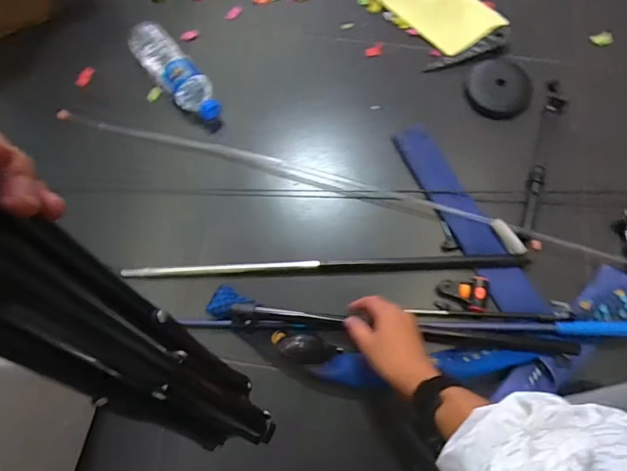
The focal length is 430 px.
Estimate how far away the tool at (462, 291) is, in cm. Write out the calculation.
Edges: (435, 291), (489, 291)
True size across the line of sight ≈ 7.9 cm
Apparent size = 489 − 435 = 54 px
Distance from the camera = focal length × true size ÷ apparent size = 430 × 7.9 ÷ 54 = 62.9 cm
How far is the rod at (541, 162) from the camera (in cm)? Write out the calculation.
Edges: (559, 80), (528, 228)
True size across the line of sight ≈ 24.9 cm
Apparent size = √((559 − 528)² + (228 − 80)²) = 151 px
Distance from the camera = focal length × true size ÷ apparent size = 430 × 24.9 ÷ 151 = 70.9 cm
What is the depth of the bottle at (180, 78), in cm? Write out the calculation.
Edges: (134, 25), (217, 120)
True size across the line of sight ≈ 22.0 cm
Apparent size = √((217 − 134)² + (120 − 25)²) = 126 px
Distance from the camera = focal length × true size ÷ apparent size = 430 × 22.0 ÷ 126 = 75.1 cm
